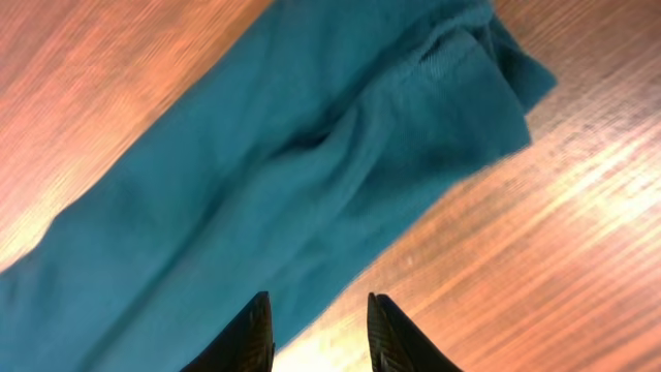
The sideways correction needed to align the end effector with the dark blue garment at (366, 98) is 2.0 cm to the right.
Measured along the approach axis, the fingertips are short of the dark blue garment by 11.3 cm.
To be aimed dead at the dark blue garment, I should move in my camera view up.
